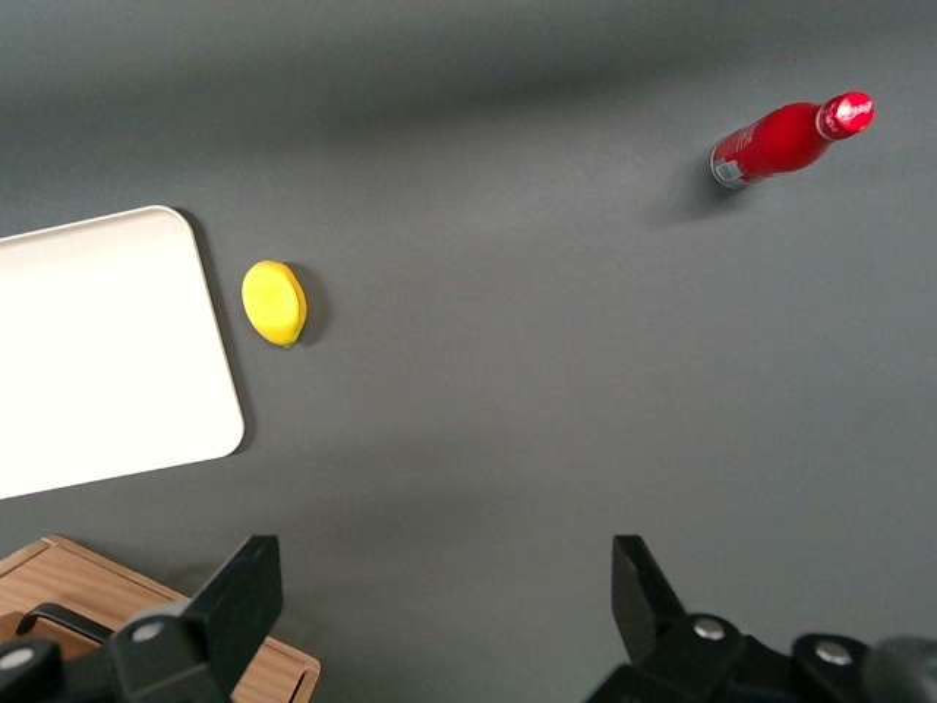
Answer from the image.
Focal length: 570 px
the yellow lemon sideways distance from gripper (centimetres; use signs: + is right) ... -19
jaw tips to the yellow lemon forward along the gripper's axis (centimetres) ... 40
